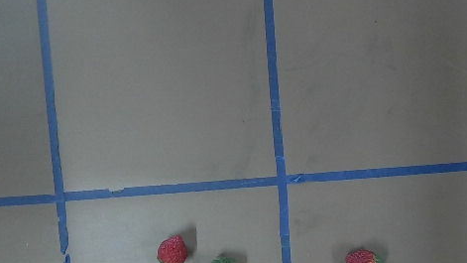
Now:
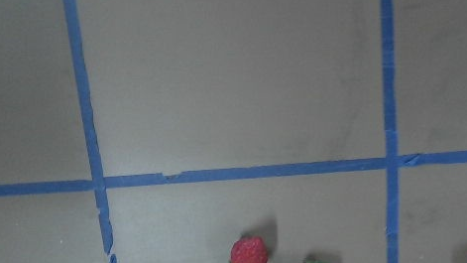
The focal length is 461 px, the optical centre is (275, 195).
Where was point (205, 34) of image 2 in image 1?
[143, 88]
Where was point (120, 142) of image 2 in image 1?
[77, 165]
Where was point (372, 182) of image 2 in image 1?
[267, 195]
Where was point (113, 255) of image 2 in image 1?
[67, 255]
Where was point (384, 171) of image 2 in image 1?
[276, 187]
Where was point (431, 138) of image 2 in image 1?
[309, 162]
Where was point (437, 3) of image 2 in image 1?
[307, 68]
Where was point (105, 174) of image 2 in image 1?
[65, 189]
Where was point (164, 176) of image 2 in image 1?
[110, 191]
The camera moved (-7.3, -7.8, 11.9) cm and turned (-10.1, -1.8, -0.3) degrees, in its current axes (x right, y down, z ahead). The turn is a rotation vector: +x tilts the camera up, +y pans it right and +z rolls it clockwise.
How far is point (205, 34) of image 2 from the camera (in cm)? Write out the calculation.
Match in image 1: (143, 88)
Lens distortion: small
Without the rotation = (143, 88) rotated by (10.1, 1.8, 0.3) degrees = (152, -2)
Shift in x = 152 - 205 = -53 px
Pixels from centre = 152 - 275 = -123 px
Depth = (focal length * move right - pixels from centre * move ahead) / shift = (461 * (-7.3) - (-123) * 11.9) / (-53) = (-3365.3 - (-1463.7)) / (-53) = -1901.6 / (-53) = 35.9 cm
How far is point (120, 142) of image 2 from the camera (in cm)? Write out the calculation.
Match in image 1: (77, 165)
Lens distortion: small
Without the rotation = (77, 165) rotated by (10.1, 1.8, 0.3) degrees = (89, 81)
Shift in y = 81 - 142 = -61 px
Pixels from centre = 81 - 195 = -114 px
Depth = (focal length * move down - pixels from centre * move ahead) / shift = (461 * (-7.8) - (-114) * 11.9) / (-61) = (-3595.8 - (-1356.6)) / (-61) = -2239.2 / (-61) = 36.7 cm
